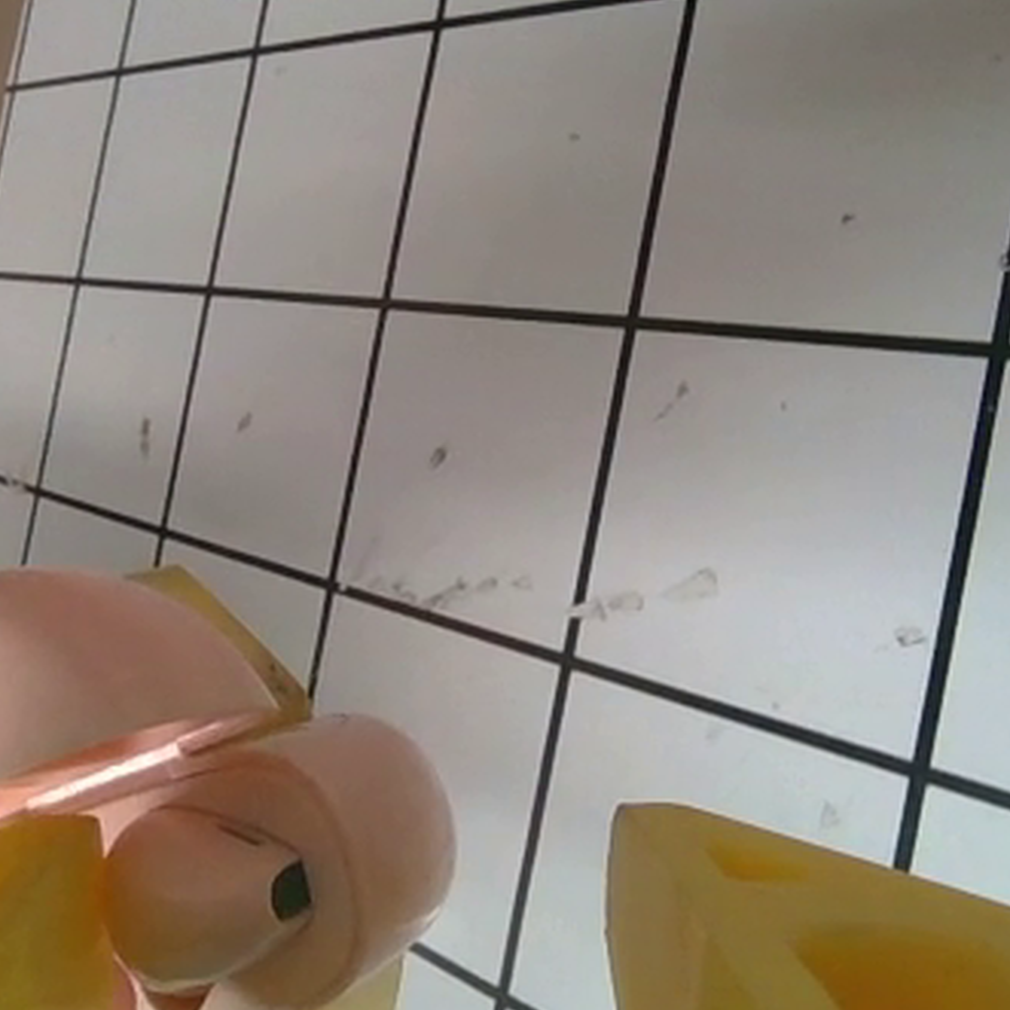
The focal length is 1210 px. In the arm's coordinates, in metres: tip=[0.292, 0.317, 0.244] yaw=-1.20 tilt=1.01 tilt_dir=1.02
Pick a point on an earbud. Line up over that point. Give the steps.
Earbud: at (205, 892)
Spot straight below the gripper: (358, 875)
Error right in the picture ≈ -0.004 m
Error up in the picture ≈ -0.001 m
Picture right, in the arm's axes = (cos(yaw), sin(yaw)) = (cos(-1.20), sin(-1.20)) = (0.362, -0.932)
Picture up, in the arm's axes = (-sin(yaw), cos(yaw)) = (0.932, 0.362)
Move = error right * picture right + error up * picture up = -0.004 * (0.362, -0.932) + (-0.001) * (0.932, 0.362) = (-0.002, 0.003) m
Target = tip + move = (0.292, 0.317) + (-0.002, 0.003) = (0.290, 0.320) m
Length of the move = sqrt((-0.002)^2 + 0.003^2) = 0.004 m
Lined up before moving (within 0.02 m)? 0.004 < 0.02, so yes
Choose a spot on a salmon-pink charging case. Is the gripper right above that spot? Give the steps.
Salmon-pink charging case: at (32, 691)
Spot straight below the gripper: (358, 875)
Error right in the picture ≈ -0.010 m
Error up in the picture ≈ 0.013 m
Picture right, in the arm's axes = (cos(yaw), sin(yaw)) = (cos(-1.20), sin(-1.20)) = (0.362, -0.932)
Picture up, in the arm's axes = (-sin(yaw), cos(yaw)) = (0.932, 0.362)
Move = error right * picture right + error up * picture up = -0.010 * (0.362, -0.932) + 0.013 * (0.932, 0.362) = (0.008, 0.014) m
Target = tip + move = (0.292, 0.317) + (0.008, 0.014) = (0.300, 0.331) m
Length of the move = sqrt(0.008^2 + 0.014^2) = 0.016 m
Lined up (within 0.02 m)? 0.016 < 0.02, so yes
